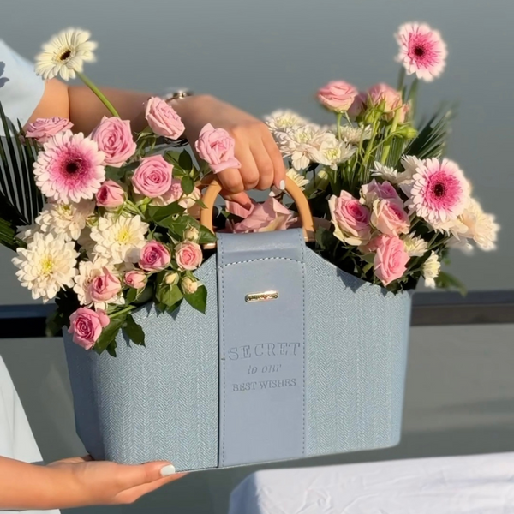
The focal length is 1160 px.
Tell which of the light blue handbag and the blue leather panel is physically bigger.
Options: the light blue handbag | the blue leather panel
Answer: the light blue handbag
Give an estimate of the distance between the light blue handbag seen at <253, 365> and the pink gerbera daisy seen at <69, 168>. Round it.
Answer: 1 ft
